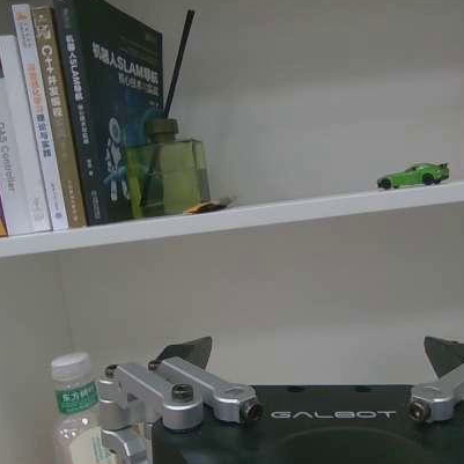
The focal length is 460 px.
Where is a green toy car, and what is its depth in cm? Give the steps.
Location: (414, 174)
Endpoints: (377, 179), (449, 171)
Apparent size = sqrt((449 - 377)**2 + (179 - 171)**2) = 72 px
Real size ~ 8.2 cm
Depth = focal length * real size / apparent size = 460 * 8.2 / 72 = 52.4 cm
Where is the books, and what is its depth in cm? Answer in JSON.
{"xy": [41, 118], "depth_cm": 48.4}
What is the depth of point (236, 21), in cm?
65.5
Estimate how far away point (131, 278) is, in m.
0.694
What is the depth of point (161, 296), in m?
0.698
